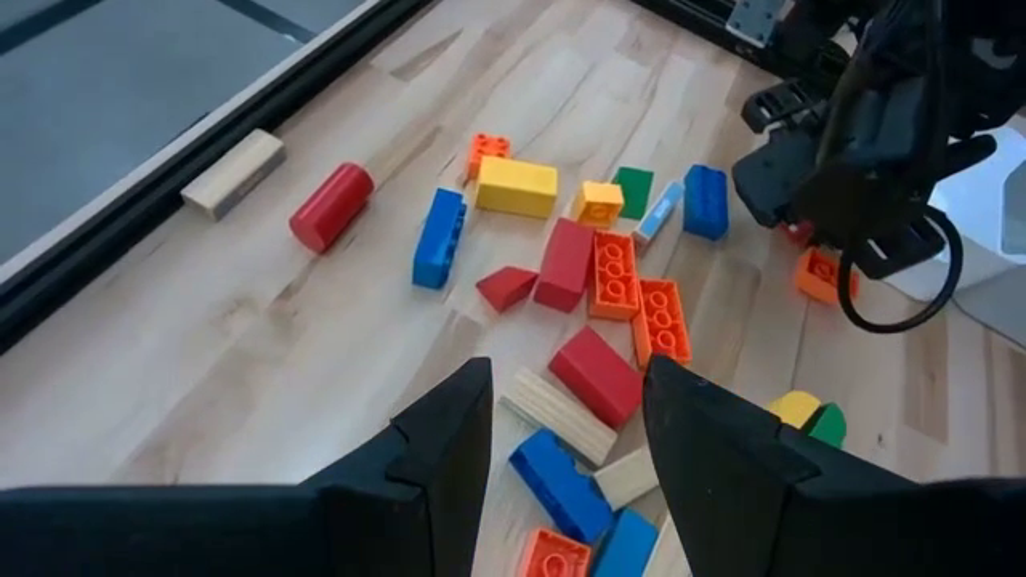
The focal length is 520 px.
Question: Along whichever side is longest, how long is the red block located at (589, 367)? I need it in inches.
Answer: It measures roughly 2.3 inches.

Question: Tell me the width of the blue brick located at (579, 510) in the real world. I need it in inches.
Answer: About 1.1 inches, judging by the image.

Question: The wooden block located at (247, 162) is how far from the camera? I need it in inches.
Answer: Roughly 14.5 inches from the viewpoint.

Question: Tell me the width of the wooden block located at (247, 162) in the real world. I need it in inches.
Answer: Roughly 1.1 inches.

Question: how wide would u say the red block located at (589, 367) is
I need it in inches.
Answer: Just about 1.5 inches.

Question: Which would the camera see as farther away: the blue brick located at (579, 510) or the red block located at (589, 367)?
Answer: the red block

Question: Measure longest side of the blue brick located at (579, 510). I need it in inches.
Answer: About 2.6 inches.

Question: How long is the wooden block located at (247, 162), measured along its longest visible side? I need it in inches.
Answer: I'd guess 3.0 inches.

